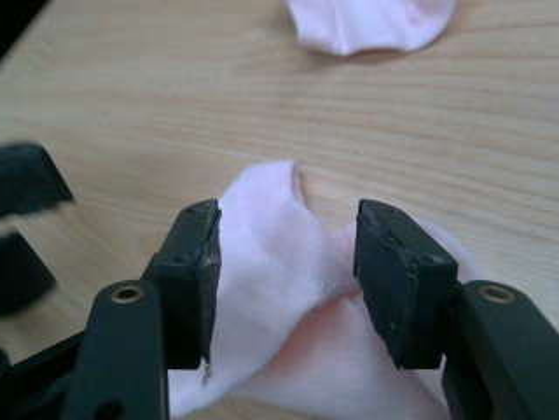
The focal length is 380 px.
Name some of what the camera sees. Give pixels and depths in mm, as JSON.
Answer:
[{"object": "sock", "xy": [273, 270], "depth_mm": 115}]

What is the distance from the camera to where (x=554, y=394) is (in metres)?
0.049

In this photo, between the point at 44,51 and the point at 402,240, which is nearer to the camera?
the point at 402,240

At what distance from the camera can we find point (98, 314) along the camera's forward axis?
0.060 metres

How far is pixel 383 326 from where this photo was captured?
86 mm

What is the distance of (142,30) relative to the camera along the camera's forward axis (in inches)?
10.80

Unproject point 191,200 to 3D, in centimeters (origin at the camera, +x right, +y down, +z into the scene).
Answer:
(-4.1, -0.4, 17.2)

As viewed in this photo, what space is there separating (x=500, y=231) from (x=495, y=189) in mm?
14

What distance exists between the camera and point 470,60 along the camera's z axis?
14.5cm

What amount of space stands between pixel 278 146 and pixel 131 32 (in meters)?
0.192

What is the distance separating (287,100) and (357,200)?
6.5 centimetres

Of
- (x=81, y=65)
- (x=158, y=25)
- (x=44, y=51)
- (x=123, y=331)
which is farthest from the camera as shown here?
(x=44, y=51)

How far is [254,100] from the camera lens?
186 mm

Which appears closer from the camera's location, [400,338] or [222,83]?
[400,338]

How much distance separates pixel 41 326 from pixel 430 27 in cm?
21.9

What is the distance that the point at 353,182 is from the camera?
0.467 feet

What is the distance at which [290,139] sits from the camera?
6.48 inches

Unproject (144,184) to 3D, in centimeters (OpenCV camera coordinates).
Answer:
(-7.0, -1.3, 19.2)
